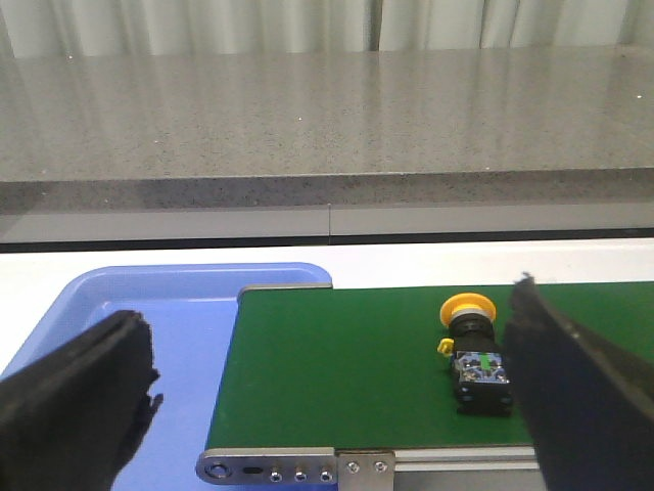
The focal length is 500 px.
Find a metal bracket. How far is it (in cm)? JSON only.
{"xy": [364, 471], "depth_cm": 29.8}
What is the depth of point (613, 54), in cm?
103.0
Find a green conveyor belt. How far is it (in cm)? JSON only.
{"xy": [339, 368], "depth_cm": 35.0}
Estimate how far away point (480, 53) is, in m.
1.086
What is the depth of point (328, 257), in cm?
59.0
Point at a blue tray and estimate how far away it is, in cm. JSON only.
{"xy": [187, 302], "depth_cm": 51.4}
